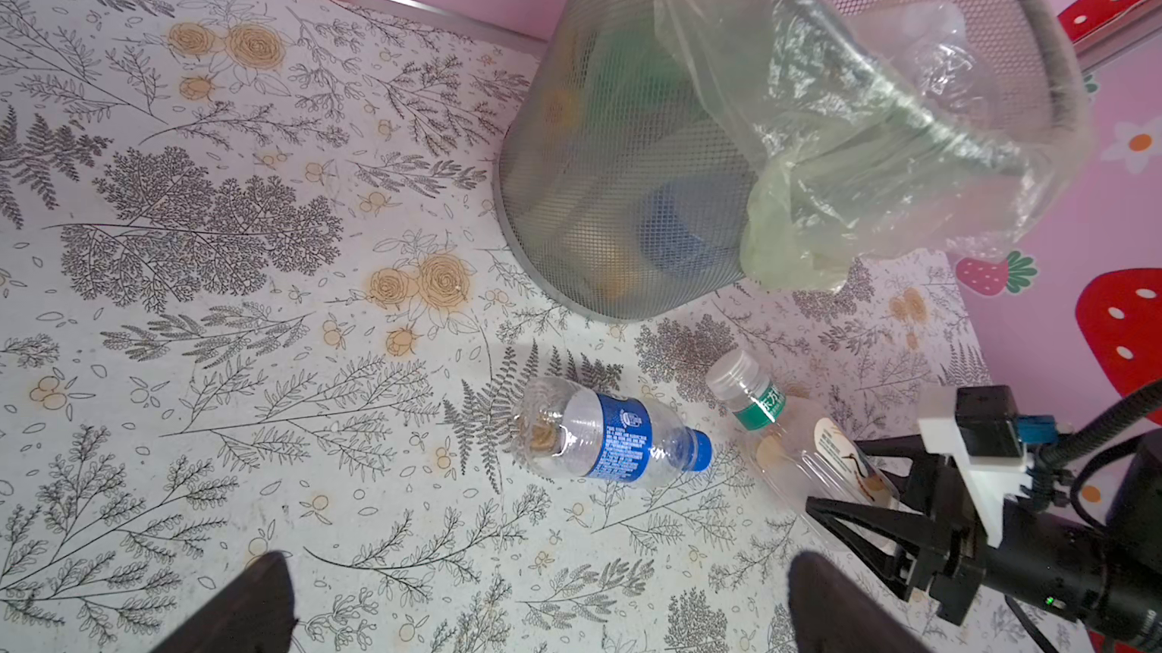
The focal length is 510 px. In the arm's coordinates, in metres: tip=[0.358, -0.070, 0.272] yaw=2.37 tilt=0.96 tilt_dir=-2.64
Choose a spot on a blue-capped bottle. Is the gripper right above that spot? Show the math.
Blue-capped bottle: at (584, 434)
Where the gripper would land: (374, 555)
Offset right in the picture ≈ 0.115 m
Offset up in the picture ≈ 0.065 m
Picture right, in the arm's axes = (cos(yaw), sin(yaw)) = (cos(2.37), sin(2.37)) = (-0.717, 0.697)
Picture up, in the arm's axes = (-sin(yaw), cos(yaw)) = (-0.697, -0.717)
Move = offset right × picture right + offset up × picture up = 0.115 × (-0.717, 0.697) + 0.065 × (-0.697, -0.717) = (-0.128, 0.034) m
New position = tip + move = (0.358, -0.070) + (-0.128, 0.034) = (0.230, -0.036) m
Length of the move = √((-0.128)² + 0.034²) = 0.132 m
Lined up (within 0.02 m)? 0.132 ≥ 0.02, so no
